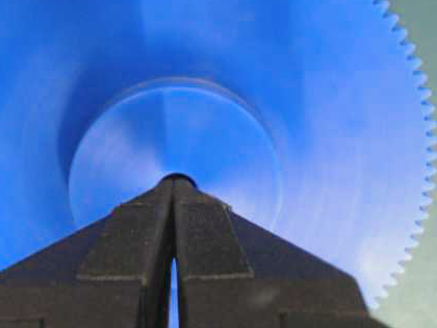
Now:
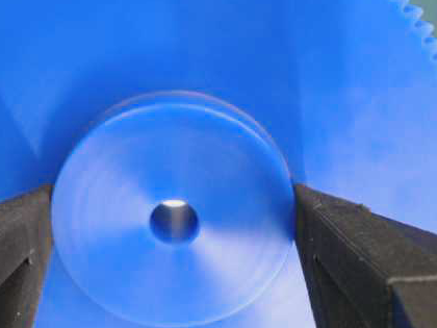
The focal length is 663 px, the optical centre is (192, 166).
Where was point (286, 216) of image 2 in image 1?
moved
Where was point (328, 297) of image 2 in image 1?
on the gripper
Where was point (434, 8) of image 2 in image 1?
out of view
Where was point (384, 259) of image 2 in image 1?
on the gripper
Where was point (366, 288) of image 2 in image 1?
on the gripper
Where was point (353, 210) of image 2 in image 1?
on the gripper
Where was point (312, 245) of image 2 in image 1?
on the gripper
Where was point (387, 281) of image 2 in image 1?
on the gripper
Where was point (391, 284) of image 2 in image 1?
on the gripper
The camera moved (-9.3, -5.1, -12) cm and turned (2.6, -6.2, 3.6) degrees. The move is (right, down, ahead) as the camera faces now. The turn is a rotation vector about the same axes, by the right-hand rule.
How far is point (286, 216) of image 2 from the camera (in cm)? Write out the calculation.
Match in image 1: it moved, so can't triangulate
Estimated depth ≈ 16.2 cm
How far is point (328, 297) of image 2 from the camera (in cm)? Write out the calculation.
Match in image 1: it moves with the camera, so can't triangulate
Estimated depth ≈ 13.7 cm
